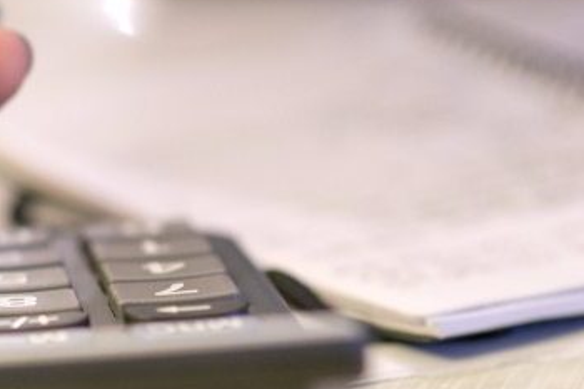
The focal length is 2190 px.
Report the depth value at the surface at (479, 334). I'd say 35cm.
What's the depth to the surface at (80, 388)? About 27cm from the camera.
depth from camera for the calculator key located at (15, 303) Somewhere near 31cm.
Estimate how far the number key located at (174, 291) lies from the calculator key located at (15, 303) in the physical scene. I'd say 2cm.
So how far away from us is the number key located at (174, 291) in this picture? It's 31cm away.
Is it more than 20cm from the camera to the surface at (392, 291)? True or false? True.
Estimate how far the surface at (80, 388) lies from the surface at (479, 334) in the physical scene. 10cm or so.
For this image, determine the depth of the surface at (441, 348). Estimated at 35cm.
